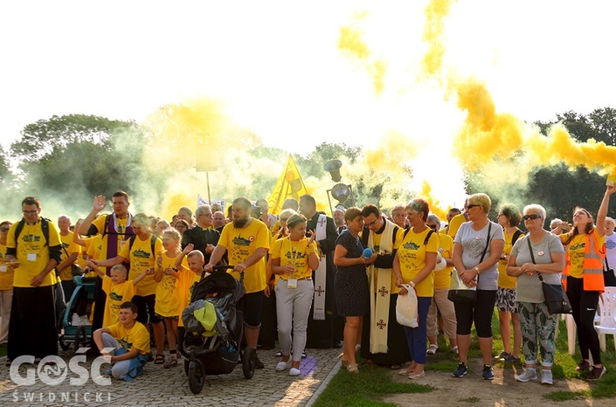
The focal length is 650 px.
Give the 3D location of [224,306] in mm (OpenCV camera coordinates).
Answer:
(-987, 1208, 7698)

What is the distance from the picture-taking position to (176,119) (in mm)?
28796

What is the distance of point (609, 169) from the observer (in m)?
13.7

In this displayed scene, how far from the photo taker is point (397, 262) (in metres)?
8.17

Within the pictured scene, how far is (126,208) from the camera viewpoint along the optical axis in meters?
9.22

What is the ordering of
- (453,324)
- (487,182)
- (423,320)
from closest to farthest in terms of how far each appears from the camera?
(423,320) < (453,324) < (487,182)

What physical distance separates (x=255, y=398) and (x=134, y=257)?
304cm

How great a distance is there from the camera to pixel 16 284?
357 inches

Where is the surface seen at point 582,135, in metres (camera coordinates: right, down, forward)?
(18.67, -4.61, 44.31)

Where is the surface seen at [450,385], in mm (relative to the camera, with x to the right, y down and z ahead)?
(1637, 2094, 7513)

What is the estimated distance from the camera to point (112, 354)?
829 cm

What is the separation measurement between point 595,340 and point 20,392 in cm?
666

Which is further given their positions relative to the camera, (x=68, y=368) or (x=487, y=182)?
(x=487, y=182)

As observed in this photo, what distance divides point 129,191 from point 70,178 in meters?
4.71

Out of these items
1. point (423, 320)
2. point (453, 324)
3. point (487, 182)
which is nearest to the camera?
point (423, 320)

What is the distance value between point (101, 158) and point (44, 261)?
4606 cm

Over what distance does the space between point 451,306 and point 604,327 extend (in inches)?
81.1

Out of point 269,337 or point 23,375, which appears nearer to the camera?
point 23,375

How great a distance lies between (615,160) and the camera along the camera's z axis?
1324 centimetres

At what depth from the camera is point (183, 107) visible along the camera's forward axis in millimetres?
23869

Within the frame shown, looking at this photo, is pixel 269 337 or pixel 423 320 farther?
pixel 269 337

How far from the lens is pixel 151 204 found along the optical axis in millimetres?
46743

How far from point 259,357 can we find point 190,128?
61.9ft
